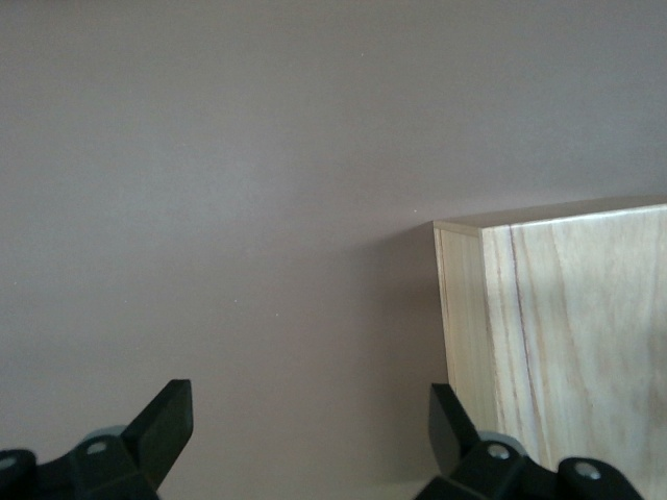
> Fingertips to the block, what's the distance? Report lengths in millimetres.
I'd put it at 319 millimetres.
